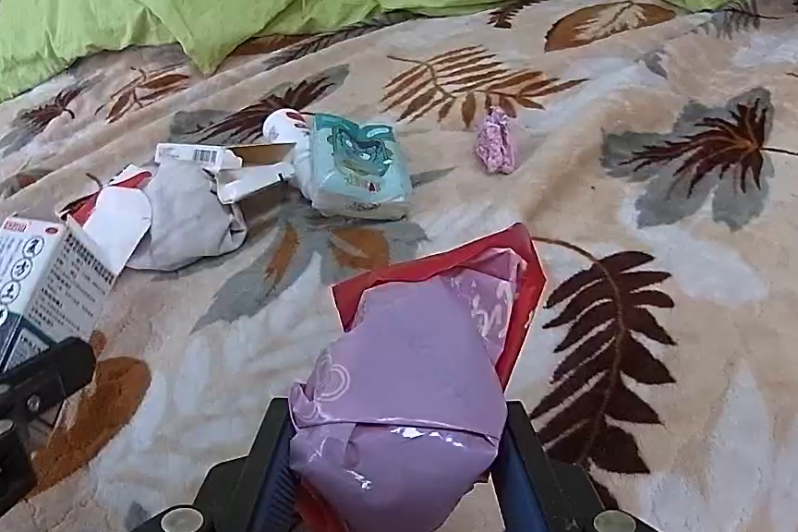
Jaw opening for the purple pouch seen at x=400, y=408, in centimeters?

My estimate is 3.7 cm.

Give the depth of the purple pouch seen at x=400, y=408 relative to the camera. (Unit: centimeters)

The camera is 9.9 cm from the purple pouch seen at x=400, y=408.

